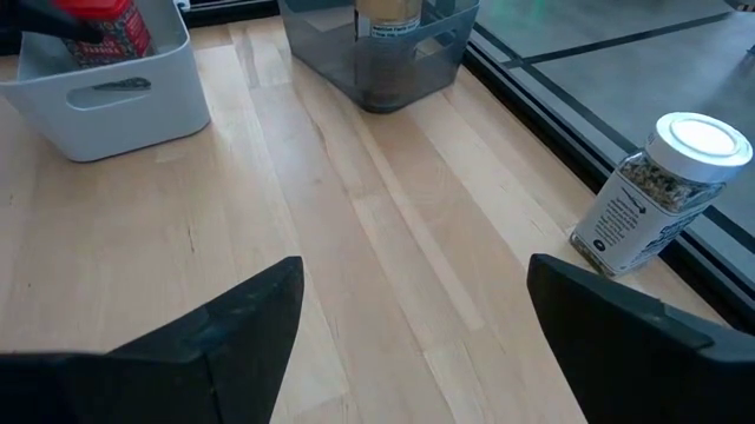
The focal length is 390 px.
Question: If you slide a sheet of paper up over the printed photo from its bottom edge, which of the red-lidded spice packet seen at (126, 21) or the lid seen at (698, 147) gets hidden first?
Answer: the lid

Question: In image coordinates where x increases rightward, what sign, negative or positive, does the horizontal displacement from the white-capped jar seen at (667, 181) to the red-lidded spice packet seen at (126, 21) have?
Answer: negative

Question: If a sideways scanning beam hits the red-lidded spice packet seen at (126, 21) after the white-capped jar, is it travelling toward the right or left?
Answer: left

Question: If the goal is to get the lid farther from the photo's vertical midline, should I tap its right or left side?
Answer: left

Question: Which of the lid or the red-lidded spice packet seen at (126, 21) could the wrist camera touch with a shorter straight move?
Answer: the lid

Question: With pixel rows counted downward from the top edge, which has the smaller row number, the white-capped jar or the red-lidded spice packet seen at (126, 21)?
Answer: the red-lidded spice packet

